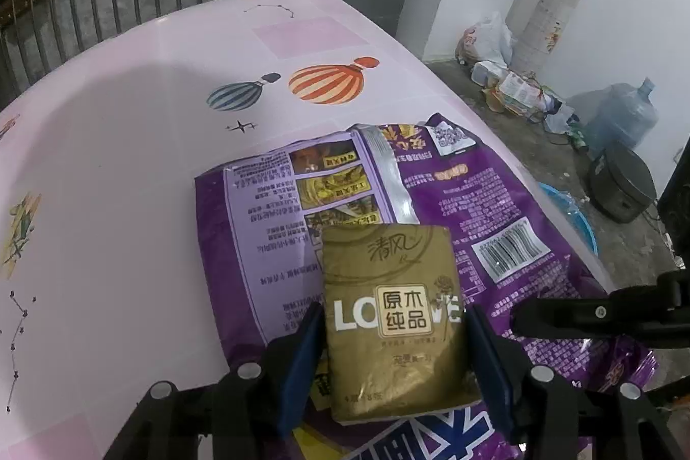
Query: Camera-to-gold tissue pack range?
(A) 0.9 inches
(B) 7.8 inches
(C) 1.8 inches
(D) 3.8 inches
Result: D
Query: Give your best guess for how wide the gold tissue pack is.
(A) 1.8 inches
(B) 1.0 inches
Result: A
Query: Depth to the purple snack bag, please.
(A) 3.1 inches
(B) 5.9 inches
Result: B
